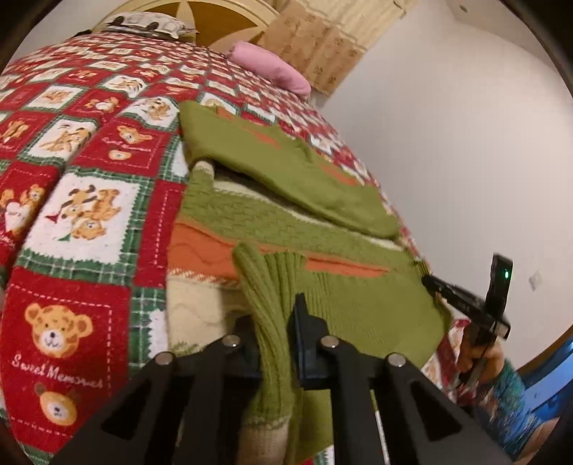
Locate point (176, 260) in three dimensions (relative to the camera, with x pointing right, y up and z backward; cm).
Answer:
(-5.6, -0.9, -11.1)

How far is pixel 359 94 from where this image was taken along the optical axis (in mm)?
1615

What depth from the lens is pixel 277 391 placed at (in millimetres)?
72

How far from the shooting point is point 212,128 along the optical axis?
219mm

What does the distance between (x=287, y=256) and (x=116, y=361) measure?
10.3 cm

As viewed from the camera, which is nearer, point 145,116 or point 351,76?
point 145,116

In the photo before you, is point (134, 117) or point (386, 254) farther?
point (386, 254)

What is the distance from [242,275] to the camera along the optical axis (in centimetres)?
10.3

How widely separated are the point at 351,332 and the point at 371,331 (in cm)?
2.9

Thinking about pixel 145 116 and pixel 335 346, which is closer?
pixel 335 346

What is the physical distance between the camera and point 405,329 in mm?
202

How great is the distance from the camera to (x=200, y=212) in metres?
0.14

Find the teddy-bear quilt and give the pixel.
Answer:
(81, 214)

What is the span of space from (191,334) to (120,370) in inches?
1.66

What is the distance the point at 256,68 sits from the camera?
2.904ft

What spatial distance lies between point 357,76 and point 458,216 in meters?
1.44

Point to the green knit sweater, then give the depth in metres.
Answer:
(286, 228), 0.194 metres

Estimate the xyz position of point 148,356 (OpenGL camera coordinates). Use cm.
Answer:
(-6.2, -5.3, -8.0)

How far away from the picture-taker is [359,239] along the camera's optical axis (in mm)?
275
